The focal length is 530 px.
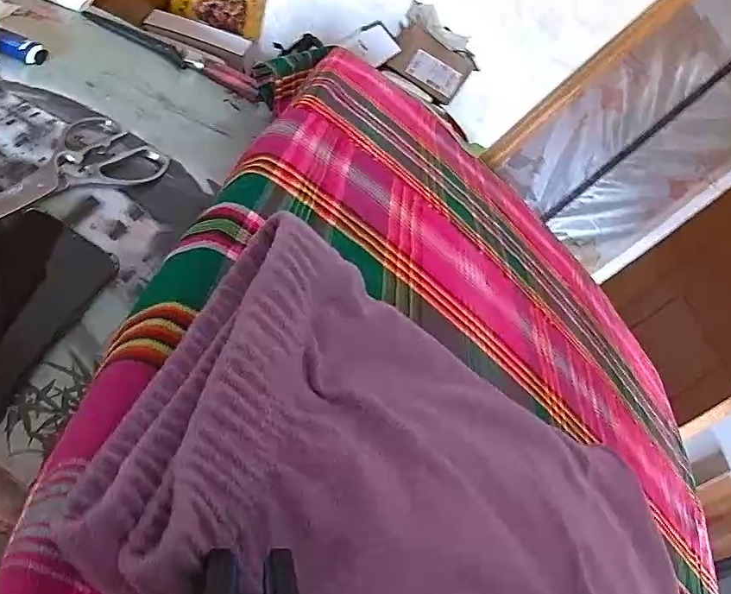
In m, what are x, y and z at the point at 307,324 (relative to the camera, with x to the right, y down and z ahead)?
(-0.020, 0.009, 0.179)

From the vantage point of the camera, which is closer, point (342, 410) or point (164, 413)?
point (164, 413)

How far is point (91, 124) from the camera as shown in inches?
15.81

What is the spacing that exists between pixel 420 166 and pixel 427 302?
20.3cm

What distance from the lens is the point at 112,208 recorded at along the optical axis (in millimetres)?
355

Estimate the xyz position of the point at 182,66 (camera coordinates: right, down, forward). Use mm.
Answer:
(-204, -297, 586)

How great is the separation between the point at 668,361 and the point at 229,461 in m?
1.584

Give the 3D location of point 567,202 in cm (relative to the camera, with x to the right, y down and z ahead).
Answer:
(77.6, -38.9, 191.3)

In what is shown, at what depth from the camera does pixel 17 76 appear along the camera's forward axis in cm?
38.6

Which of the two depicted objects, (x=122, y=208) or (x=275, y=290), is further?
(x=122, y=208)

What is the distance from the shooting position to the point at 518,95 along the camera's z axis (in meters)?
1.425

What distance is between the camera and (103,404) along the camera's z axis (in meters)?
0.139

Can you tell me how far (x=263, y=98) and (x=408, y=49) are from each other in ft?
2.519

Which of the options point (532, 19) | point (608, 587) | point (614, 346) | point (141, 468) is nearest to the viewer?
point (141, 468)

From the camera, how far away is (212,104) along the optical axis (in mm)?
566

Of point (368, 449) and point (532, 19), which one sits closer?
point (368, 449)

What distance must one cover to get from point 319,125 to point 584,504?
30.2 cm

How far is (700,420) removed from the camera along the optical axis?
1.096 metres

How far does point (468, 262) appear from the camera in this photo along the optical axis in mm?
399

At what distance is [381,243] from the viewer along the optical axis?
1.031ft

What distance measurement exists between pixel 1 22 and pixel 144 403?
56.0 cm

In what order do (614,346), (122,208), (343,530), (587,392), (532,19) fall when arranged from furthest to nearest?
1. (532,19)
2. (614,346)
3. (587,392)
4. (122,208)
5. (343,530)

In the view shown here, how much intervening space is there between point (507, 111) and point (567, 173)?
50.5 centimetres
